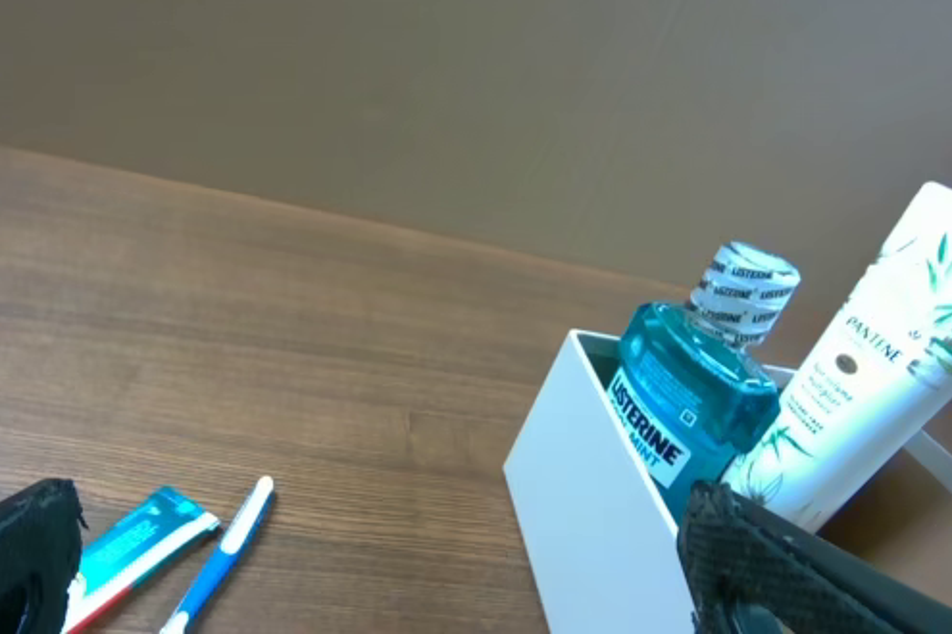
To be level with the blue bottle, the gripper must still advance 13.9 cm.
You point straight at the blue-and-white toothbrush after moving 6.0 cm to the left and 14.3 cm down.
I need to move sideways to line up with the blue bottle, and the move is 12.7 cm to the right.
